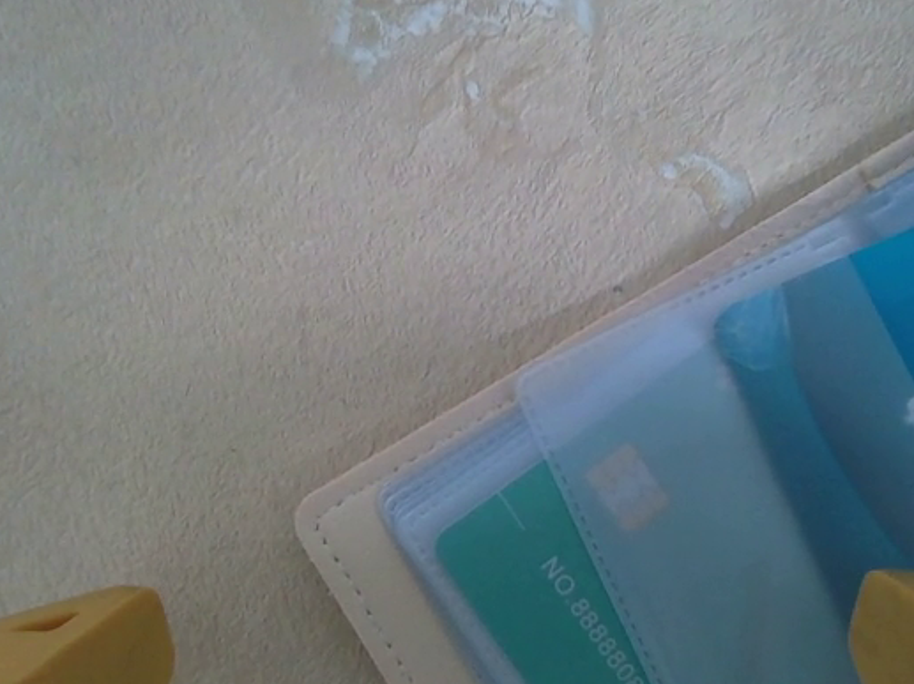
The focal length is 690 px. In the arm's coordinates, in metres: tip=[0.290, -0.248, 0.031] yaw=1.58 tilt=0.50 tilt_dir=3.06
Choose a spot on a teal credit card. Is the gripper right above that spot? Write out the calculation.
Teal credit card: at (513, 555)
Where the gripper would land: (498, 580)
Error right in the image ~ 0.002 m
Error up in the image ~ 0.004 m
Image right, in the arm's axes = (cos(yaw), sin(yaw)) = (cos(1.58), sin(1.58)) = (-0.009, 1.000)
Image up, in the arm's axes = (-sin(yaw), cos(yaw)) = (-1.000, -0.009)
Move = error right * image right + error up * image up = 0.002 * (-0.009, 1.000) + 0.004 * (-1.000, -0.009) = (-0.004, 0.002) m
Target = tip + move = (0.290, -0.248) + (-0.004, 0.002) = (0.286, -0.246) m
Length of the move = sqrt((-0.004)**2 + 0.002**2) = 0.004 m
Lined up (within 0.02 m)? 0.004 < 0.02, so yes
